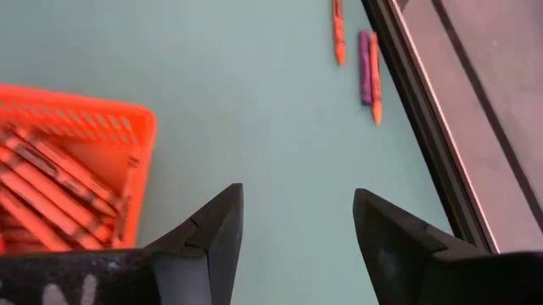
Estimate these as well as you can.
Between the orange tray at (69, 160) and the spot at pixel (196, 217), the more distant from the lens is the orange tray at (69, 160).
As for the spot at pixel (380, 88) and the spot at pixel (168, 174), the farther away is the spot at pixel (380, 88).
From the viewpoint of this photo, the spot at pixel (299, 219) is 8.5 in away.
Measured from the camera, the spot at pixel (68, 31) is 8.1 in away.
